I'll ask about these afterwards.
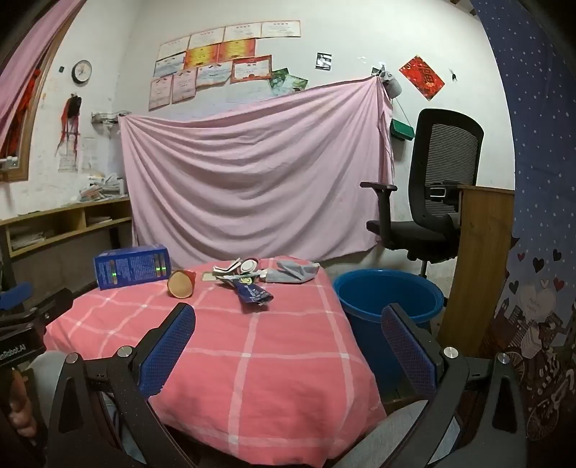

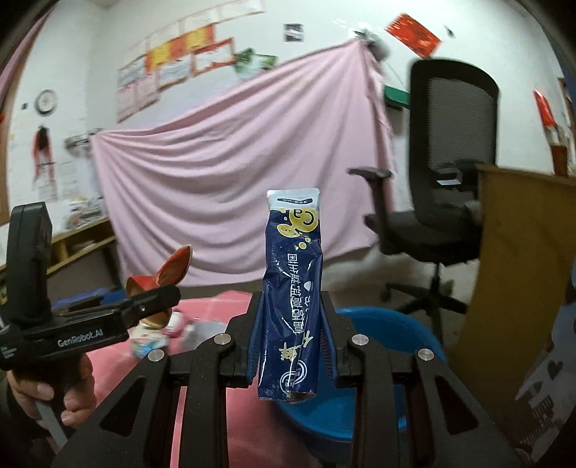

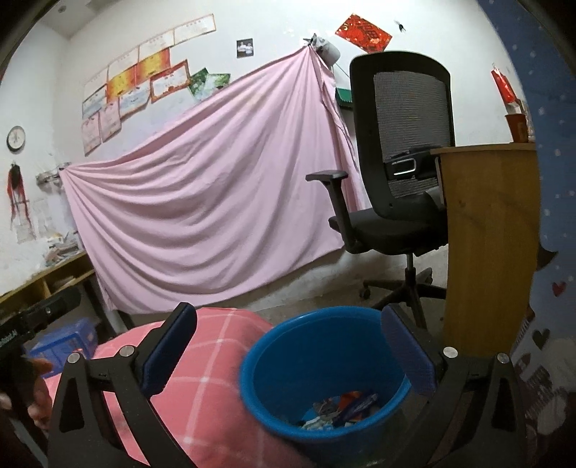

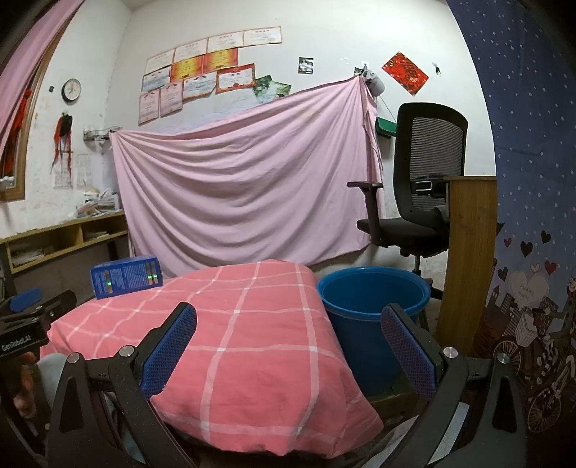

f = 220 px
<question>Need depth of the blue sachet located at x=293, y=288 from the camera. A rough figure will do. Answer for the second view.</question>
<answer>Looks like 114 millimetres.</answer>
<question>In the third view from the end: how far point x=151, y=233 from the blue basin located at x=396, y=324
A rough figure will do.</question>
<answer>approx 1289 millimetres</answer>
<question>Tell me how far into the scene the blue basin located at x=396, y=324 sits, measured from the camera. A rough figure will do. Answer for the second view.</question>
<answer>It's 334 millimetres away.</answer>
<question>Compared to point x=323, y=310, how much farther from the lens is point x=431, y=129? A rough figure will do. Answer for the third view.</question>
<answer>About 102 millimetres further away.</answer>
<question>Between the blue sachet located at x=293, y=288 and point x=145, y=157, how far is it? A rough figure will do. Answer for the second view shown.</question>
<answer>The distance is about 1309 millimetres.</answer>
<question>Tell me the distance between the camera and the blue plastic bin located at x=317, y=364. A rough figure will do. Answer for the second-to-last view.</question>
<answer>Close to 398 millimetres.</answer>
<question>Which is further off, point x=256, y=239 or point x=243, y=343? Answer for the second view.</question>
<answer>Point x=256, y=239, by depth.</answer>
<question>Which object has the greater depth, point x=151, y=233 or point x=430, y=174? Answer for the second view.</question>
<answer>Point x=151, y=233 is the farther one.</answer>
